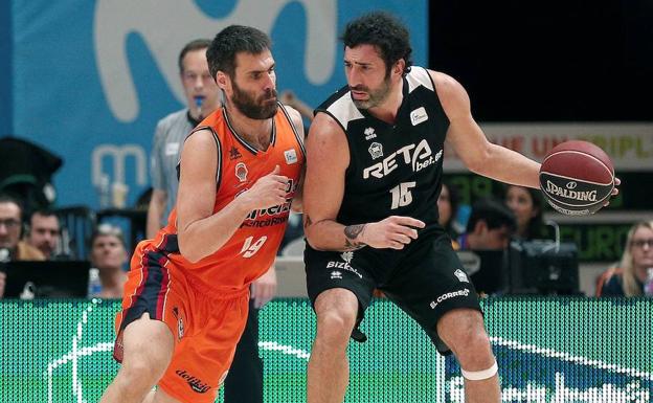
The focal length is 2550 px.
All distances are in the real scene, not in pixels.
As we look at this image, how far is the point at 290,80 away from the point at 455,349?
9764mm

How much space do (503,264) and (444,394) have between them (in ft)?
9.30

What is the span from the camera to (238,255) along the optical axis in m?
11.8

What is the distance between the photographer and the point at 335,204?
458 inches

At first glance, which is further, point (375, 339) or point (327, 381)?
point (375, 339)

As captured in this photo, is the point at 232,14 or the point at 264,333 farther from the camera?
the point at 232,14

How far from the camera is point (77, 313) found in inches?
553

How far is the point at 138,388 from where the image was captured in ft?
35.3

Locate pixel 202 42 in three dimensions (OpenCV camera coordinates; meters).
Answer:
(-0.69, -0.89, 14.22)

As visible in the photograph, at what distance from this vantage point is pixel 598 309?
46.6 feet

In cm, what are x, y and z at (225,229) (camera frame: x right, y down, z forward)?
(-43, 12, 1081)

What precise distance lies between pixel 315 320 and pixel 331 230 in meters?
2.69

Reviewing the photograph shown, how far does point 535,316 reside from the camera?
46.6 ft

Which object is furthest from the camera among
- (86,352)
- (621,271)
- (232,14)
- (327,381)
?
(232,14)

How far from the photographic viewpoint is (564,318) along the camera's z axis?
1421 centimetres

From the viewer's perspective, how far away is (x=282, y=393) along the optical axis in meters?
14.1

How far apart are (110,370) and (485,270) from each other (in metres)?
3.59

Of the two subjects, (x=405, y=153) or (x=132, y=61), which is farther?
(x=132, y=61)

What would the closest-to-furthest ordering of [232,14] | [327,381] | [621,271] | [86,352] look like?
[327,381], [86,352], [621,271], [232,14]

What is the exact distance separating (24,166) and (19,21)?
1.26 metres

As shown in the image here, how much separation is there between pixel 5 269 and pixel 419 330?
2.76 meters

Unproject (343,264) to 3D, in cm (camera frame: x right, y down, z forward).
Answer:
(8, 29, 1179)

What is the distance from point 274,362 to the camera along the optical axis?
1416cm
